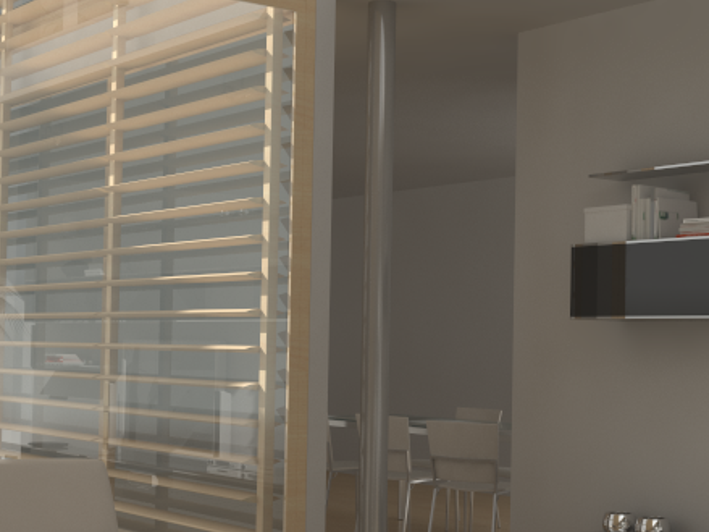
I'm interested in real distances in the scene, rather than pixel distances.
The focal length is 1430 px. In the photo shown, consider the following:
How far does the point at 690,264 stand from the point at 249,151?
70.1 inches

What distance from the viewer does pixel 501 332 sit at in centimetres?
1228

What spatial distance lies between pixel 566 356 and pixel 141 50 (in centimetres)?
234

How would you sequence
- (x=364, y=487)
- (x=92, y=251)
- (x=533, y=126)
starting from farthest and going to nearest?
(x=533, y=126), (x=364, y=487), (x=92, y=251)

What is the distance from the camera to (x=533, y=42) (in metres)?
6.70

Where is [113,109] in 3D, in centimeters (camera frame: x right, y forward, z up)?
(-92, 542, 60)

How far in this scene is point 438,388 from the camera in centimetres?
1289

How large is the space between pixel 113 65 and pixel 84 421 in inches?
53.2

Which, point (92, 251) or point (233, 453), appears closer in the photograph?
point (92, 251)

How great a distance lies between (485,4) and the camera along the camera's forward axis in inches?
245

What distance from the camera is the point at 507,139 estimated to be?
1017 cm

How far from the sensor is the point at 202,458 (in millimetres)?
5605

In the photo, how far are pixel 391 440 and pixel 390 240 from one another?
2.78 metres

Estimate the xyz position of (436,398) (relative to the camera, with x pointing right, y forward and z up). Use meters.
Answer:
(0.74, 12.90, -1.19)

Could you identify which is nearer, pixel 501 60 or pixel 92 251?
pixel 92 251

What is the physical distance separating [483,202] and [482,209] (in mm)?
58

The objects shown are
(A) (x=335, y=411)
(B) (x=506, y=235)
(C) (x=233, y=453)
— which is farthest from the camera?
(A) (x=335, y=411)

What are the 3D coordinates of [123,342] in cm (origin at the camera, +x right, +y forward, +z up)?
(-88, 541, -29)

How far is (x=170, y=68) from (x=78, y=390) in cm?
130

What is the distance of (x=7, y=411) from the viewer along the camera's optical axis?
16.8 ft

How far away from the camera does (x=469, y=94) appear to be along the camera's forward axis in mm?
8407

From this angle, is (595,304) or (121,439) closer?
(121,439)

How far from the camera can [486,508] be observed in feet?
36.4
